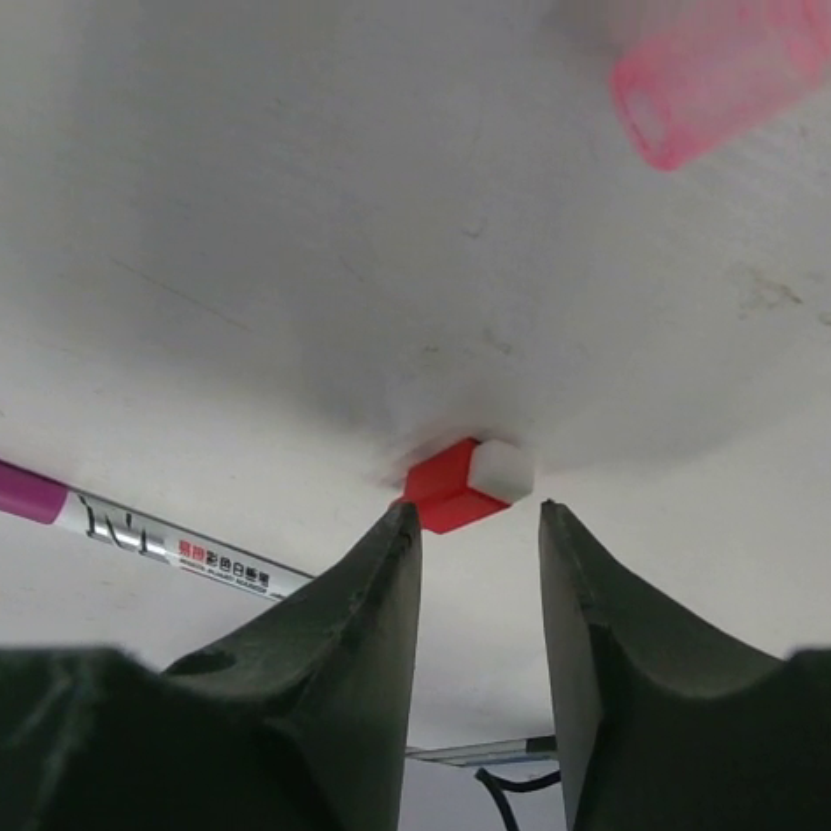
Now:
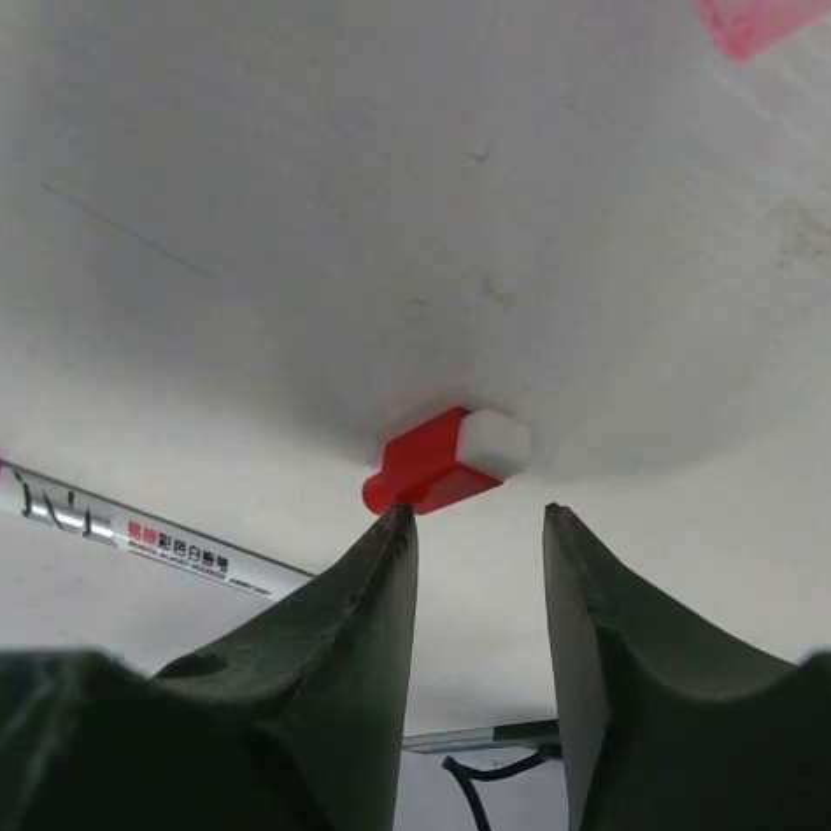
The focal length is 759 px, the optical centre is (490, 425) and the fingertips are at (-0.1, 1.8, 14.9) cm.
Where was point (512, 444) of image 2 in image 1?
[518, 471]
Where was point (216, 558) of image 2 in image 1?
[258, 574]
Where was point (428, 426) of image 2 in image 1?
[444, 455]
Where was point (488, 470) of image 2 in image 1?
[497, 494]
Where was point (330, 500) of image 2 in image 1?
[359, 521]
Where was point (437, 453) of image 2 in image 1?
[452, 478]
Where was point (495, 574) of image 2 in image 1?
[505, 588]
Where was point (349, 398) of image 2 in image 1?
[374, 426]
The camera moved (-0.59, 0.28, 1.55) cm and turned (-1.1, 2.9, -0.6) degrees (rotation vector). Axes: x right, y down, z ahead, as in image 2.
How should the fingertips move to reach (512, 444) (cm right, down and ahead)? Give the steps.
Same point in image 1: (518, 471)
Lens distortion: small
Without the rotation = (518, 471) rotated by (1.1, -2.9, 0.6) degrees = (479, 456)
Parallax in x = 479 - 512 = -33 px
Pixels from centre = 479 - 490 = -11 px
Depth = (focal length * move right - pixels from centre * move ahead) / parallax = (759 * (-0.59) - (-11) * 1.55) / (-33) = (-447.81 - (-17.05)) / (-33) = -430.76 / (-33) = 13.1 cm
Right of the camera = (x - centre x) * depth / focal length = (512 - 490) * 13.1 / 759 = 0.4 cm
Down from the camera = (y - centre y) * depth / focal length = (444 - 425) * 13.1 / 759 = 0.3 cm
From the fingertips = (right, down, depth) - fingertips = (0.4, 0.3, 13.1) - (-0.1, 1.8, 14.9) = (0.5, -1.5, -1.8) cm
Between the fingers? no
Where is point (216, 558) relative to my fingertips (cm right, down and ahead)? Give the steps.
Same point in image 1: (258, 574)
Lens distortion: small
Without the rotation = (258, 574) rotated by (1.1, -2.9, 0.6) degrees = (215, 559)
Parallax in x = 215 - 216 = -1 px, too small to triangulate
Estimated depth ≈ 21.0 cm
Right of the camera = (x - centre x) * depth / focal length = (216 - 490) * 21.0 / 759 = -7.6 cm
Down from the camera = (y - centre y) * depth / focal length = (558 - 425) * 21.0 / 759 = 3.7 cm
From the fingertips = (right, down, depth) - fingertips = (-7.6, 3.7, 21.0) - (-0.1, 1.8, 14.9) = (-7.5, 1.9, 6.1) cm
Between the fingers? no
